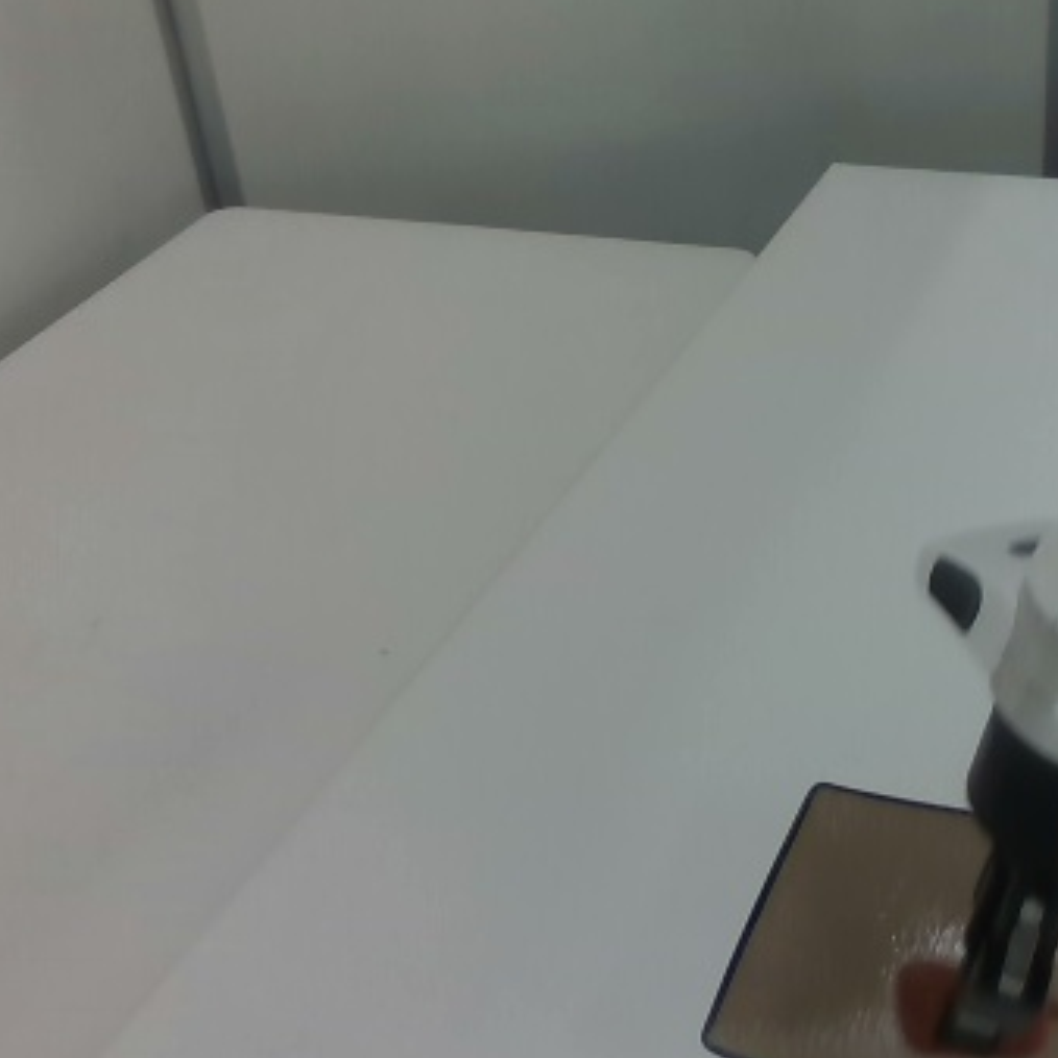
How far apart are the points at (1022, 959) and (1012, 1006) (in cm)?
1.8
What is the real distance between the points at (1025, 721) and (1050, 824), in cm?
4.4
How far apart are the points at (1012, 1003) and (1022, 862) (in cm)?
5.2
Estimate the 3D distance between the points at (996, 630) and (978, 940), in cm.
14.0
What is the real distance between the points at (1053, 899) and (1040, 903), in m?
0.005
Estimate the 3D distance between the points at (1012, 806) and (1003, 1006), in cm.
7.9
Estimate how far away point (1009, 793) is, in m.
0.683
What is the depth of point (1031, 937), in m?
0.702
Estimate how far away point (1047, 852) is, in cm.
68.5
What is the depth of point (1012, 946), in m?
0.700
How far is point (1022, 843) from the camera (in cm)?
68.8
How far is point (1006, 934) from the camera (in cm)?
71.3
